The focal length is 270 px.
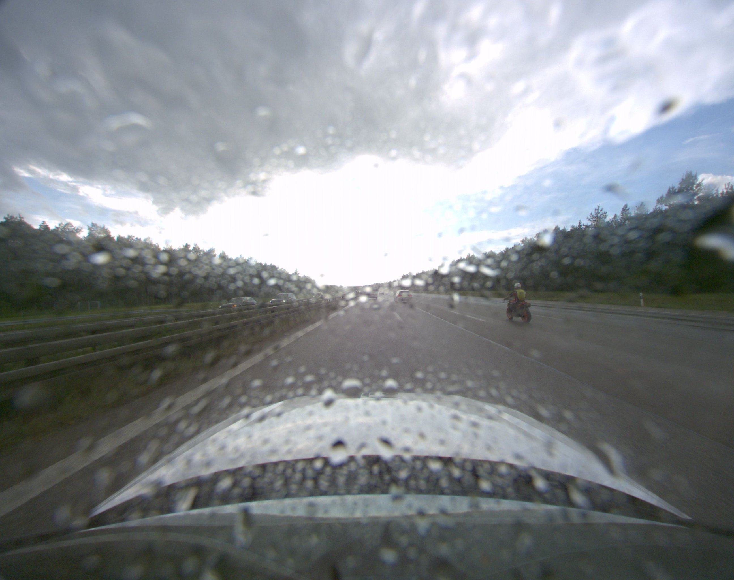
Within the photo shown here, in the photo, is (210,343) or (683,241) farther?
(683,241)

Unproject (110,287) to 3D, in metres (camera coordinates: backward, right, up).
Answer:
(-49.53, -47.29, 0.18)

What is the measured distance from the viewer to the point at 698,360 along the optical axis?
17.8ft

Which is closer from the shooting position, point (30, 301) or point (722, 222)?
point (722, 222)

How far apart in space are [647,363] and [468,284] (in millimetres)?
78191

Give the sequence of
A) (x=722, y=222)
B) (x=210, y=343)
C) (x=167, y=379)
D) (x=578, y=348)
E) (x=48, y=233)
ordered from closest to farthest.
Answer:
1. (x=167, y=379)
2. (x=578, y=348)
3. (x=210, y=343)
4. (x=722, y=222)
5. (x=48, y=233)

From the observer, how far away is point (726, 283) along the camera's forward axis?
23.9m

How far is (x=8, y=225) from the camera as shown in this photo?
44.4 metres

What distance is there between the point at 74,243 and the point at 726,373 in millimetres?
70250

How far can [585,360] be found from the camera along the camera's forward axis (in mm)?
5541

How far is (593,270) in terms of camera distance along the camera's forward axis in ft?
117

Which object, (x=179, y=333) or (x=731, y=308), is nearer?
(x=179, y=333)

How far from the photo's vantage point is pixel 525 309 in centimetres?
1154

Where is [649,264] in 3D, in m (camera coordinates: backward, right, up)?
(-33.29, 33.59, 2.90)

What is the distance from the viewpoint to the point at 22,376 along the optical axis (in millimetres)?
3230

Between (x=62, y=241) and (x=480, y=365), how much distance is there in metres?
67.0

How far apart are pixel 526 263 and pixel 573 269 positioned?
16.6 metres

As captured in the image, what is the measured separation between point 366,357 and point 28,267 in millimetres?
64102

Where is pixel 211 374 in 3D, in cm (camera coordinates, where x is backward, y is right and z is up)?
(-510, -299, -158)

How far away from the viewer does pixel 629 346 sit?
6.80 m

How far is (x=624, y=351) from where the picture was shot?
20.5 ft

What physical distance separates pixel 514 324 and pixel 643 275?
90.1 ft

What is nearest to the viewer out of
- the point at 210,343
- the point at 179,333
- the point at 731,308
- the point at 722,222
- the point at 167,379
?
the point at 167,379
